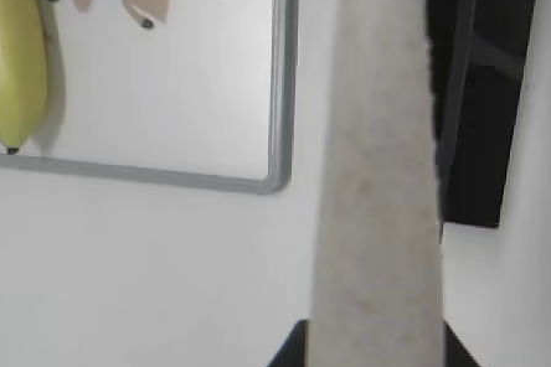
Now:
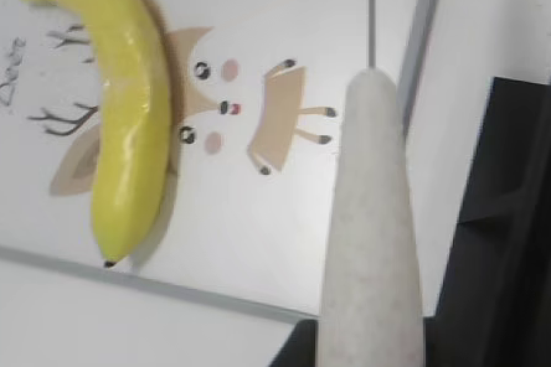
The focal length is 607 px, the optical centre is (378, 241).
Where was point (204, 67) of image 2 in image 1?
out of view
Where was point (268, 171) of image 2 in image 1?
[152, 24]
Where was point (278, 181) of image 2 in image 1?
[166, 34]
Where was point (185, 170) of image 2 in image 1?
[61, 34]
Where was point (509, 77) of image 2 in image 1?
out of view
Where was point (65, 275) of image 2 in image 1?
out of view
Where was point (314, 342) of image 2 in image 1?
on the gripper
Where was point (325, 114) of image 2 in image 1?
out of view
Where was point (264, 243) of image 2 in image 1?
[168, 105]
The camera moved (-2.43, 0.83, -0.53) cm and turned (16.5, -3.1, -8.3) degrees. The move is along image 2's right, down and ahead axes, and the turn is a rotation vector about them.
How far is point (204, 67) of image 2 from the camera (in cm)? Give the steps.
Match in image 1: out of view, so can't triangulate
Estimated depth ≈ 35.5 cm
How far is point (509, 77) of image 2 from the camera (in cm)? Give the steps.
Match in image 1: out of view, so can't triangulate
Estimated depth ≈ 32.5 cm
